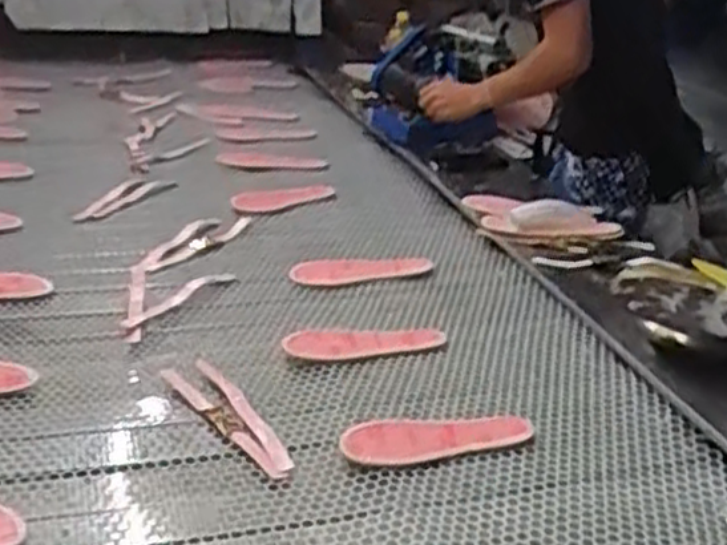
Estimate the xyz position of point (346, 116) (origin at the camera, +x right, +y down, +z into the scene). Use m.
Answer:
(-0.041, -0.369, 2.288)

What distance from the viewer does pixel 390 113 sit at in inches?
85.62

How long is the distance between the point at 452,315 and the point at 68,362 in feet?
1.79

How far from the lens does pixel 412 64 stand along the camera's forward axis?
6.987 ft

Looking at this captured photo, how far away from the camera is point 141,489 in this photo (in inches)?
40.88

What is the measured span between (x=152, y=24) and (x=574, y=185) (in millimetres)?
1411

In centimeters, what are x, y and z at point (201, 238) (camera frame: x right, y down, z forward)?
(-27.3, -5.7, 163.2)

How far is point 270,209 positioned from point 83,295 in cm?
41.1

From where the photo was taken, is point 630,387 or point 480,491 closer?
point 480,491

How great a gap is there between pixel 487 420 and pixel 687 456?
0.774ft

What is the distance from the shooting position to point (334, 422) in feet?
3.79

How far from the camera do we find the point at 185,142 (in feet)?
6.98

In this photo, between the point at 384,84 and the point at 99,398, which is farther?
the point at 384,84

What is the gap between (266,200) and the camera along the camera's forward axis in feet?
5.82

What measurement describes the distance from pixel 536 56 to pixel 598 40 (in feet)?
0.47

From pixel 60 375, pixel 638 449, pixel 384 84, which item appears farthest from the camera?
pixel 384 84

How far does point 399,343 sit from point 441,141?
34.88 inches

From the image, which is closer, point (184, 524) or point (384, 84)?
point (184, 524)

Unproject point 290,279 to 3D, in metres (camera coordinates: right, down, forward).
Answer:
(-0.112, 0.011, 1.483)

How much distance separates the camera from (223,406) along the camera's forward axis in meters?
1.17

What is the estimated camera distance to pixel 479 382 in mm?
1263

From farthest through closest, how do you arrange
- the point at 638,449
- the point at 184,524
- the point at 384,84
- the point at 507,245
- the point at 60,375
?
the point at 384,84
the point at 507,245
the point at 60,375
the point at 638,449
the point at 184,524

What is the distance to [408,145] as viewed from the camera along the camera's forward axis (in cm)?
208.1
